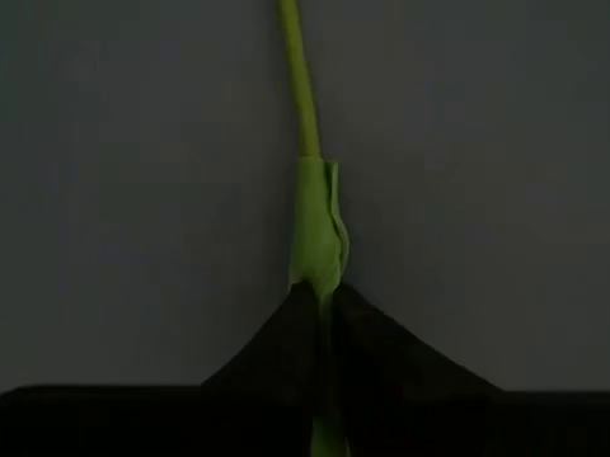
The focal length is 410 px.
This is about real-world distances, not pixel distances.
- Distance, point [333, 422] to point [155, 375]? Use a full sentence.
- A string stretched from point [333, 422] to point [155, 375] would measure 5.2 cm.
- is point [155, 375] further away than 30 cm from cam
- No
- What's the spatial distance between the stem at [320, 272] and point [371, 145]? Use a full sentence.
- Measured point to point, the stem at [320, 272] and point [371, 145] are 3.6 cm apart.
